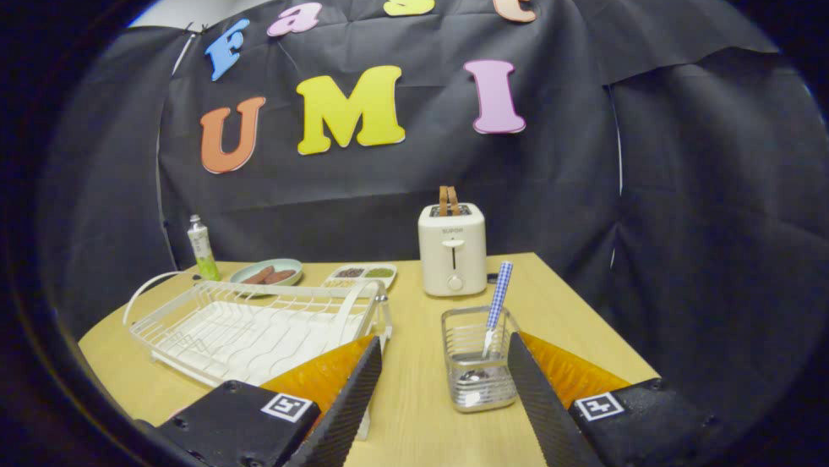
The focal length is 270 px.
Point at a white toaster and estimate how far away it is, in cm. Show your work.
Position in the image: (449, 233)
Opposite edges: (420, 251), (485, 248)
Apparent size = √((485 - 420)² + (251 - 248)²) = 65 px
Physical size ≈ 12.3 cm
Distance from the camera = focal length · physical size / apparent size = 270 · 12.3 / 65 = 51.1 cm
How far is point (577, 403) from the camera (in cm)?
6.6
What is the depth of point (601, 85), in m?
0.710
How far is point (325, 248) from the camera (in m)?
0.792
